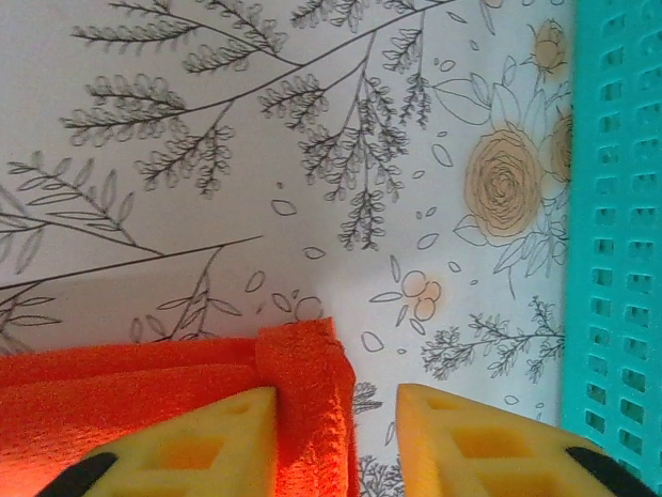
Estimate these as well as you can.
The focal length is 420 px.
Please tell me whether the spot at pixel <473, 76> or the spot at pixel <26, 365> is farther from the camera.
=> the spot at pixel <473, 76>
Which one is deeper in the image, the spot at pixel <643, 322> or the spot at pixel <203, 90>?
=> the spot at pixel <643, 322>
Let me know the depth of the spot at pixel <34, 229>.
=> 8.6 centimetres
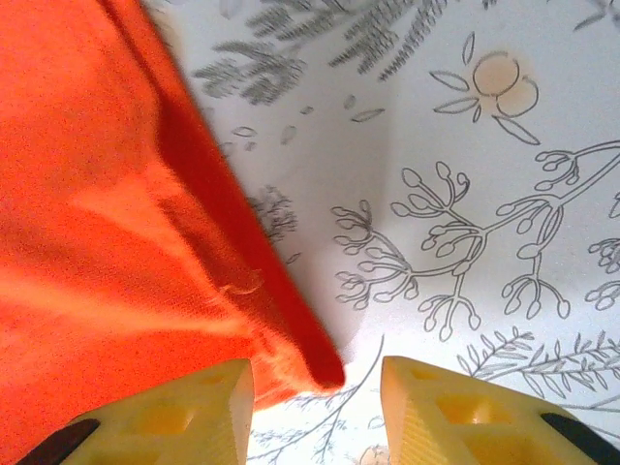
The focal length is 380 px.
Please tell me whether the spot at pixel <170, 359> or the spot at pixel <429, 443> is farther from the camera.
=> the spot at pixel <170, 359>
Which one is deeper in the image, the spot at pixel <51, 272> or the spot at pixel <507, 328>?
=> the spot at pixel <51, 272>
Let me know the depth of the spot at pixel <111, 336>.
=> 15.2 centimetres
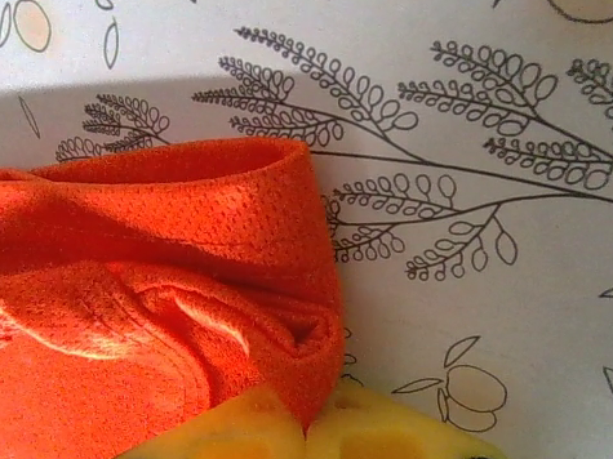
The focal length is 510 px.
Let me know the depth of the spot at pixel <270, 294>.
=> 7.8 centimetres
